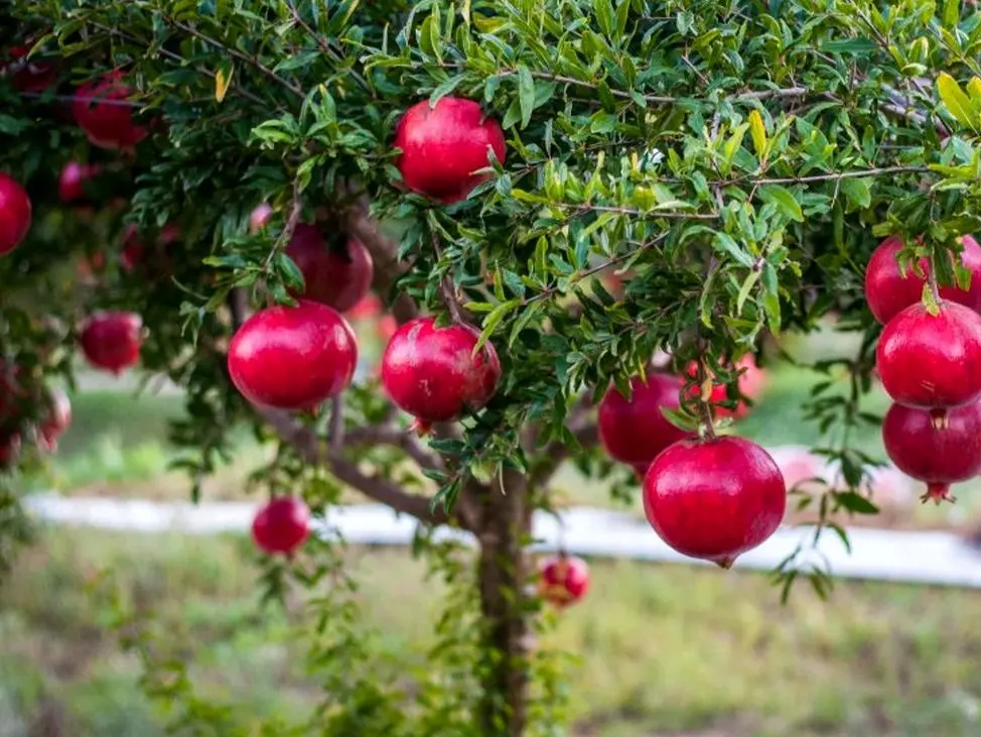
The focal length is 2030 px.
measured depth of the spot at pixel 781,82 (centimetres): 129
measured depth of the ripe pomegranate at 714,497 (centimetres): 126
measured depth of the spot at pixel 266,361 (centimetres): 134
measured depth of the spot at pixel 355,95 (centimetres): 138
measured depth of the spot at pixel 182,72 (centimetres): 138
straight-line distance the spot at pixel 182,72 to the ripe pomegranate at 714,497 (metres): 0.47
